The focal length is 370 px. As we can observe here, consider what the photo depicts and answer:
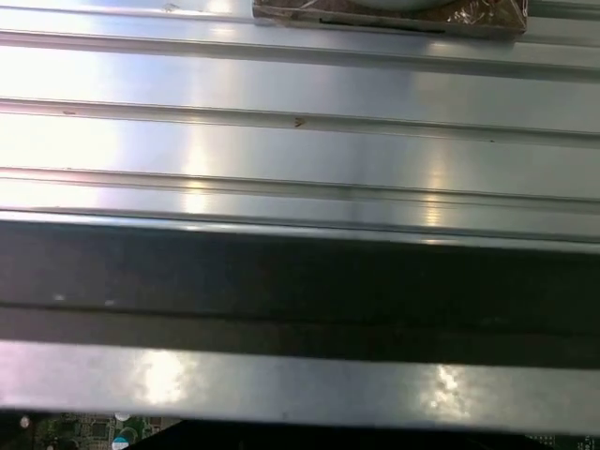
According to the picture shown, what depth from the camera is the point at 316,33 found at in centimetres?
21.9

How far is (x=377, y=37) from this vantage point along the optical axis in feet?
0.717

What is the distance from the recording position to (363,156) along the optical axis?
0.217 metres

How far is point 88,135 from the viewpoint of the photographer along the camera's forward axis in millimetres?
213

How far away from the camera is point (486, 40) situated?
8.62 inches

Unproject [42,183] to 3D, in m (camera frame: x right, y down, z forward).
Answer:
(-0.147, -0.026, 0.212)

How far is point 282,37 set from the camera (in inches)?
8.59

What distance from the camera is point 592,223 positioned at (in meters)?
0.215

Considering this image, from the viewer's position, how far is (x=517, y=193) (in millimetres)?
214

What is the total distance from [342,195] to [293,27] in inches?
4.09

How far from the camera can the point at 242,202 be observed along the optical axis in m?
0.215

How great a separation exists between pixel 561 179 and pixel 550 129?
0.098ft

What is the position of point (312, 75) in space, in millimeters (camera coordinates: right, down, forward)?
(9, -90, 218)

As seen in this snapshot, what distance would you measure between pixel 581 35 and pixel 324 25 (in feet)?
0.507

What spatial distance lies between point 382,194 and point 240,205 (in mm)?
83

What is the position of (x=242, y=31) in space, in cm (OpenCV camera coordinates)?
(-3.3, -11.7, 21.9)

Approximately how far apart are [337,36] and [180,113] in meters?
0.104

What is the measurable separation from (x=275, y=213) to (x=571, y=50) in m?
0.202
